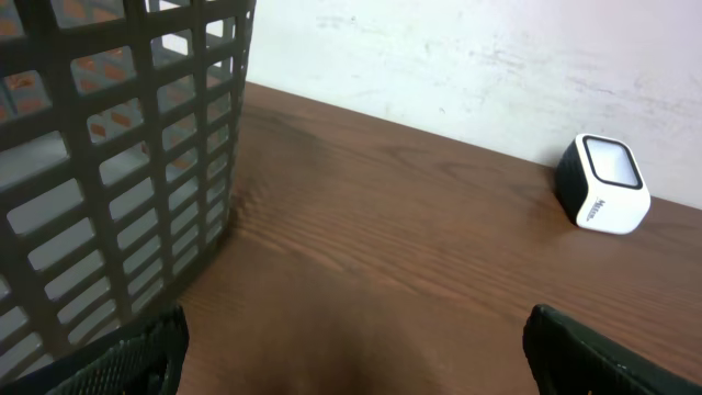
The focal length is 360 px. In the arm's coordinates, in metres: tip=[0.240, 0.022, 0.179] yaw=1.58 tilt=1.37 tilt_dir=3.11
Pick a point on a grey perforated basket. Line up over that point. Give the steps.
Grey perforated basket: at (83, 122)
Where the gripper would land: below the picture
Gap right in the picture ≈ -0.106 m
Gap up in the picture ≈ 0.070 m
Picture right, in the arm's axes = (cos(yaw), sin(yaw)) = (cos(1.58), sin(1.58)) = (-0.009, 1.000)
Picture up, in the arm's axes = (-sin(yaw), cos(yaw)) = (-1.000, -0.009)
Move = gap right × picture right + gap up × picture up = -0.106 × (-0.009, 1.000) + 0.070 × (-1.000, -0.009) = (-0.069, -0.107) m
Target = tip + move = (0.240, 0.022) + (-0.069, -0.107) = (0.171, -0.085) m
Distance to move = √((-0.069)² + (-0.107)²) = 0.127 m
Lined up before moving (within 0.02 m)? 0.127 ≥ 0.02, so no
